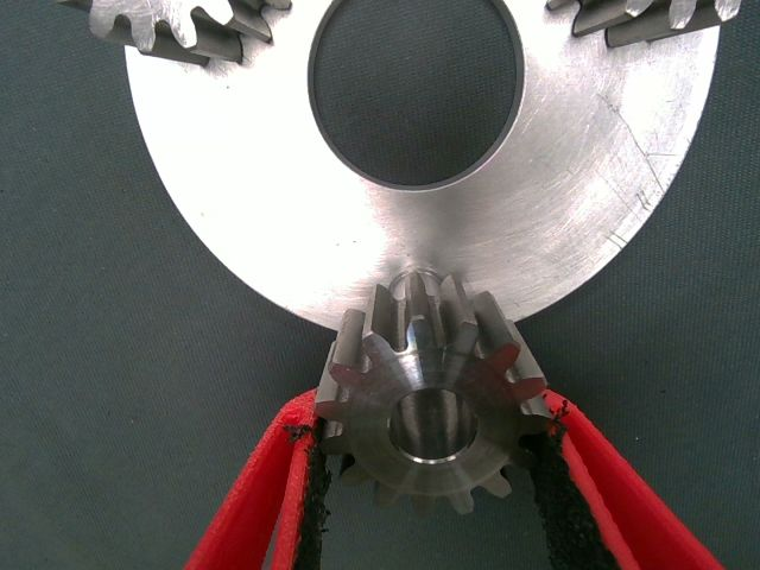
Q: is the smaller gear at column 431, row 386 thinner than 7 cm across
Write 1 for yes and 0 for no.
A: 1
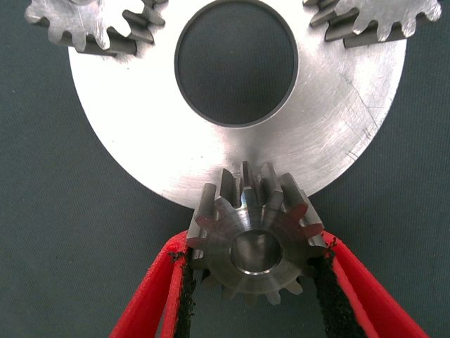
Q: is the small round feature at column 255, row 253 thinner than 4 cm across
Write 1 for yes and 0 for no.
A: 1
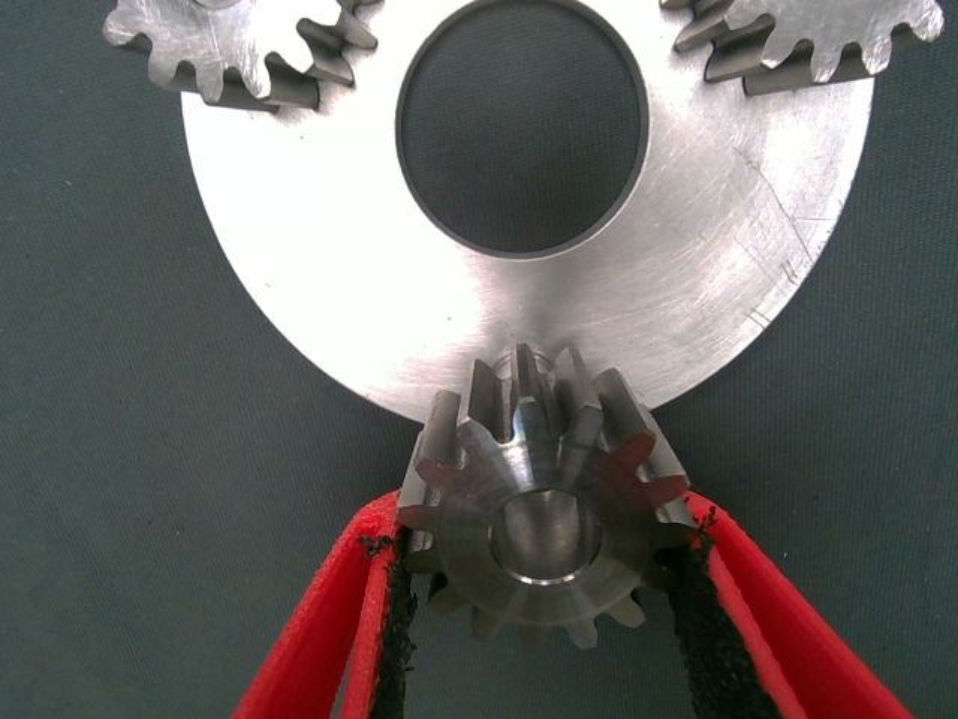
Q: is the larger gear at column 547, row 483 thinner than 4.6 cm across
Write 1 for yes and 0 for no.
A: 1
